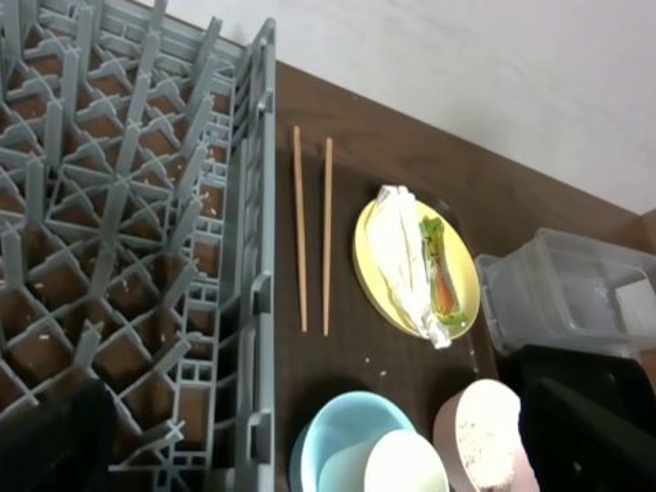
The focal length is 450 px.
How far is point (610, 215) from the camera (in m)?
0.89
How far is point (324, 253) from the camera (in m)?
0.47
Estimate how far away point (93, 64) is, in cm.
43.0
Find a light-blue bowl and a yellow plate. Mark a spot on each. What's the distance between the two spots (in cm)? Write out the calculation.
Light-blue bowl: pixel (358, 416), depth: about 38.1 cm
Yellow plate: pixel (459, 260), depth: about 56.8 cm
Offset across the image: about 19.6 cm
Depth offset = 56.8 - 38.1 = 18.7 cm
Distance = sqrt(offset across the image^2 + depth offset^2) = sqrt(19.6^2 + 18.7^2) = 27.1 cm
